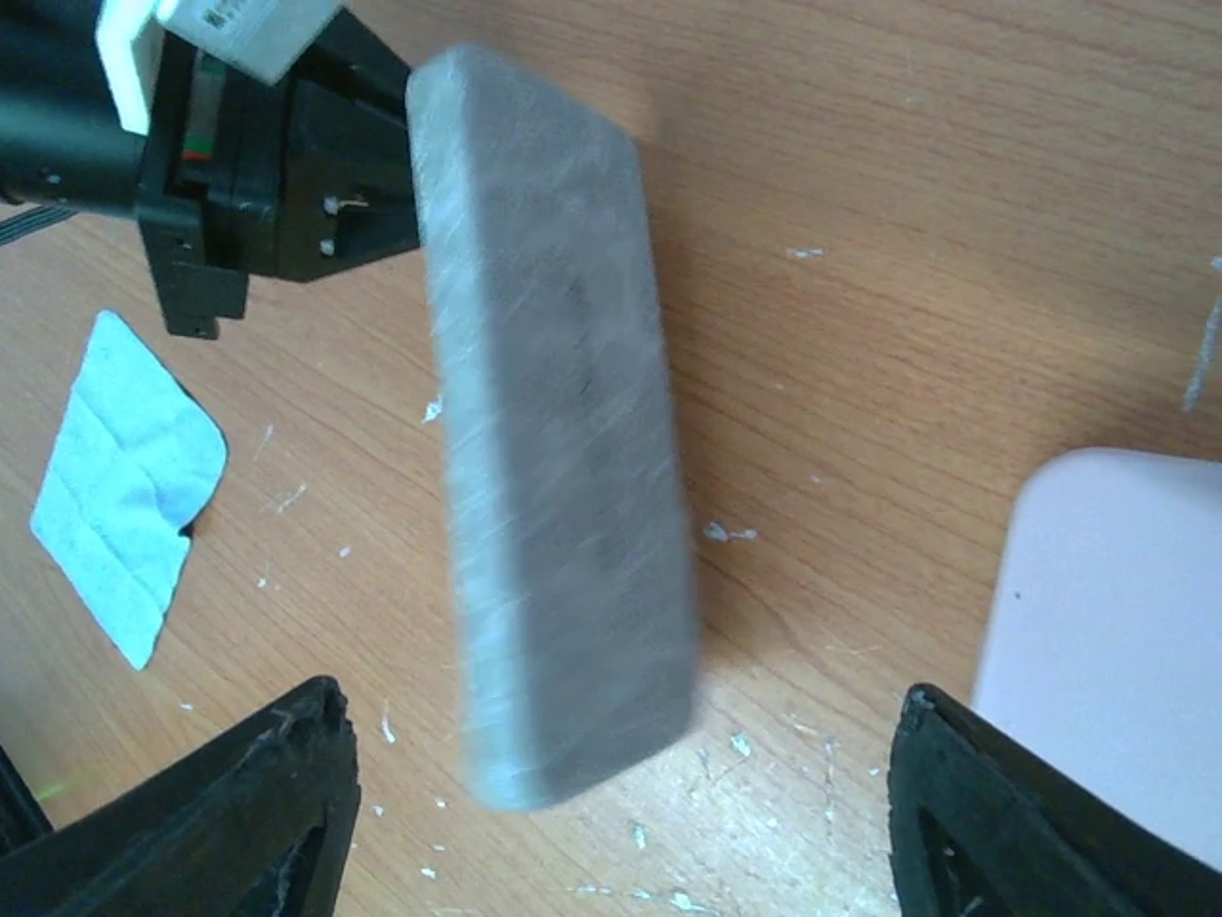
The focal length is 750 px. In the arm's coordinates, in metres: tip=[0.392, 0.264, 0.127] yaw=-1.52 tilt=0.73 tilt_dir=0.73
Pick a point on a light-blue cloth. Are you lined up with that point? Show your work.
Light-blue cloth: pixel (138, 457)
Spot straight below the gripper: (841, 602)
Gap right in the picture ~ -0.333 m
Gap up in the picture ~ 0.049 m
Picture right, in the arm's axes = (cos(yaw), sin(yaw)) = (cos(-1.52), sin(-1.52)) = (0.051, -0.999)
Picture up, in the arm's axes = (-sin(yaw), cos(yaw)) = (0.999, 0.051)
Move = gap right * picture right + gap up * picture up = -0.333 * (0.051, -0.999) + 0.049 * (0.999, 0.051) = (0.032, 0.335) m
Goal = tip + move = (0.392, 0.264) + (0.032, 0.335) = (0.424, 0.599) m
Length of the move = sqrt(0.032**2 + 0.335**2) = 0.337 m
Lined up (within 0.02 m)? 0.337 >= 0.02, so no
